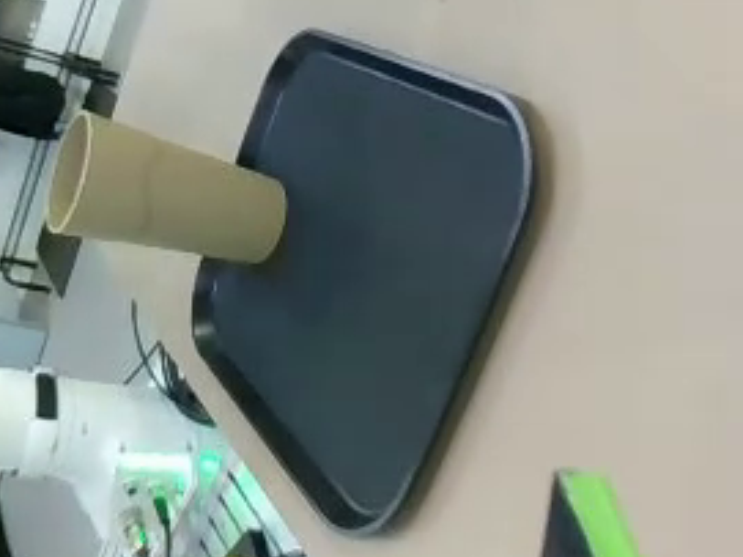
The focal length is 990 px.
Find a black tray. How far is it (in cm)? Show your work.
Location: (344, 341)
Endpoints: (288, 470), (424, 70)
Span in pixels = sqrt((424 - 288)^2 + (470 - 70)^2) = 422 px
Physical span: about 26.5 cm
Distance from the camera = focal length * physical span / span in pixels = 990 * 26.5 / 422 = 62.2 cm
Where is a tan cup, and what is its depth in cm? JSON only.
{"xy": [130, 187], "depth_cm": 64.9}
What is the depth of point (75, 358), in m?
4.032
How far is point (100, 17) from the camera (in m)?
4.372
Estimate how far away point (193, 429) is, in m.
1.060
